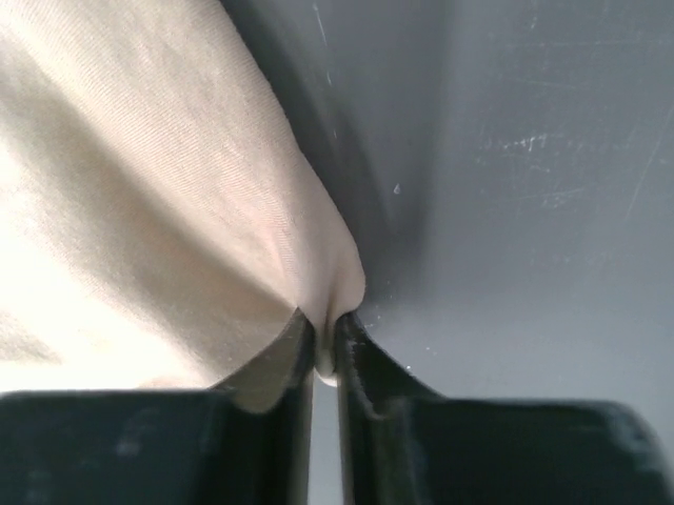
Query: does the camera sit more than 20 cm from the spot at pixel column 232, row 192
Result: no
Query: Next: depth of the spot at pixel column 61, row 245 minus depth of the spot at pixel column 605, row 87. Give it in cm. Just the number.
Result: 2.9
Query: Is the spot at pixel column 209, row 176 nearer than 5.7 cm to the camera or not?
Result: no
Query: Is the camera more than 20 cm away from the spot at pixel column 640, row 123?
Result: no
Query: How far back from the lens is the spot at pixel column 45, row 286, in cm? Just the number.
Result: 13.3
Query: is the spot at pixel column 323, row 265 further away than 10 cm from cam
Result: yes
